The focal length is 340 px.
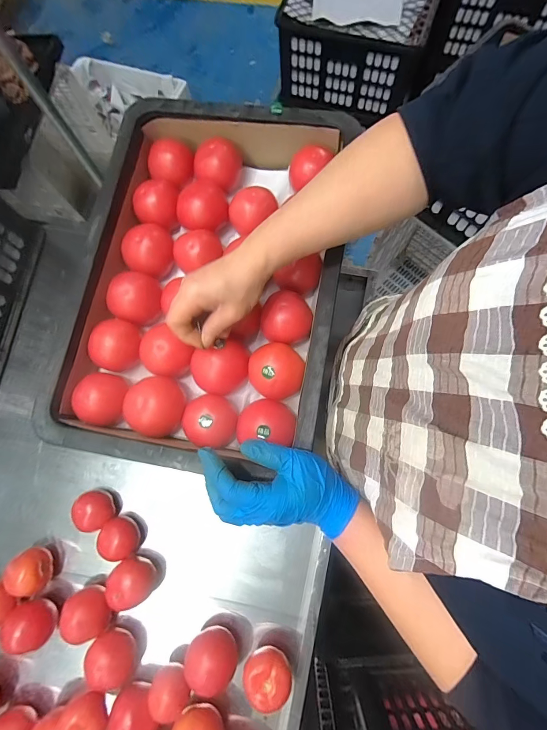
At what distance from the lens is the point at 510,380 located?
19.3cm

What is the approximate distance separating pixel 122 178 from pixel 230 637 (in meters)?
0.714

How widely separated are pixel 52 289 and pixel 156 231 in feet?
1.459

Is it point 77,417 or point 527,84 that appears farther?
point 77,417

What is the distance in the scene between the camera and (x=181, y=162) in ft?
1.668

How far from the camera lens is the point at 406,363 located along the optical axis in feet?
0.926

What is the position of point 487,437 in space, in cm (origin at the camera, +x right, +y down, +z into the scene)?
(13.0, 4.4, 20.6)

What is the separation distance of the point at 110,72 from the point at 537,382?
244.2cm

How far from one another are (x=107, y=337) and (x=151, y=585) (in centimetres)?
41.7

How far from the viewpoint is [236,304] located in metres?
0.363

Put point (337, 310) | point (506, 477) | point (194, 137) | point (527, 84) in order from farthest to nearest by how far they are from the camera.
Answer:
point (337, 310) → point (194, 137) → point (527, 84) → point (506, 477)

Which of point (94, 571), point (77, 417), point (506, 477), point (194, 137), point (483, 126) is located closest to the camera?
point (506, 477)

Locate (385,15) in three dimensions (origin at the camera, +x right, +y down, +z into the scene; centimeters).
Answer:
(48.1, -150.5, 146.2)

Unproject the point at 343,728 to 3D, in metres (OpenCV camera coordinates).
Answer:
(0.086, 0.447, 0.418)

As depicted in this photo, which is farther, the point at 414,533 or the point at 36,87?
the point at 36,87

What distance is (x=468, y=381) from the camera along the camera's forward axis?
220 mm

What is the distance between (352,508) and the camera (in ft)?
1.109

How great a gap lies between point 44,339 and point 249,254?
0.605 meters

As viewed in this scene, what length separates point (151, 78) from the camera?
175.7cm

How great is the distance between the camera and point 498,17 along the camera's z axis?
123.8cm

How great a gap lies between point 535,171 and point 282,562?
2.057 feet

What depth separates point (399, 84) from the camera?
1276 mm

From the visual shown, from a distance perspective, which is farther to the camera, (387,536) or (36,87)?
(36,87)
